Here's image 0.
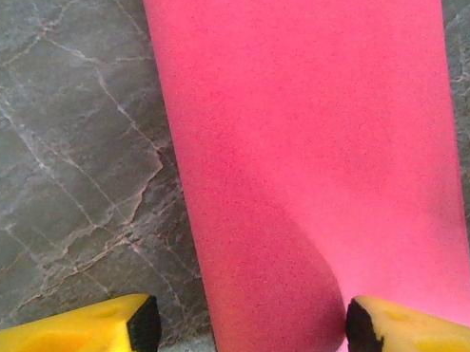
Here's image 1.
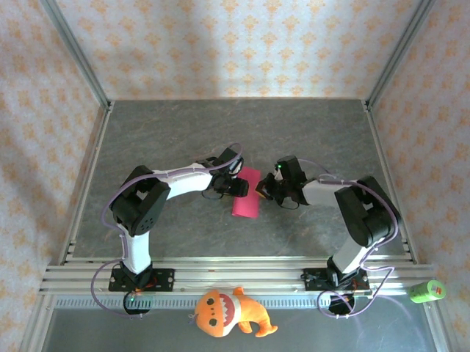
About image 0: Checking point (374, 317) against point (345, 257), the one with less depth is point (374, 317).
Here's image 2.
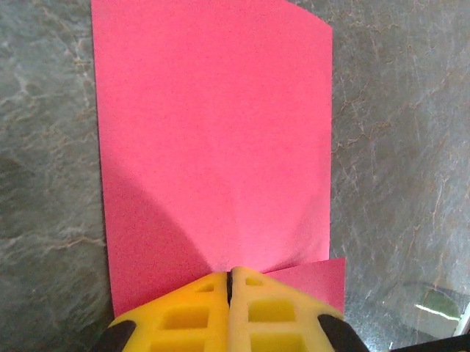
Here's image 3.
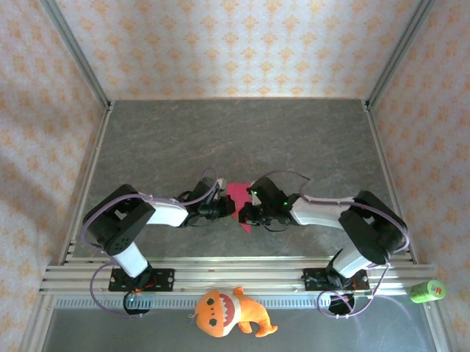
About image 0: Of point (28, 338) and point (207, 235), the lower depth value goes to point (28, 338).
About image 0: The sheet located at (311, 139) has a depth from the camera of 9.7 centimetres.
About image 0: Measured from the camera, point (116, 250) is 9.1 centimetres away.
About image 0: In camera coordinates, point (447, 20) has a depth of 10.9 centimetres.
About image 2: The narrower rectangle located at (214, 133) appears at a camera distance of 8.9 centimetres.
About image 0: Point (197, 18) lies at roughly 8.6 centimetres from the camera.
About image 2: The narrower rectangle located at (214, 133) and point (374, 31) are 13.2 centimetres apart.
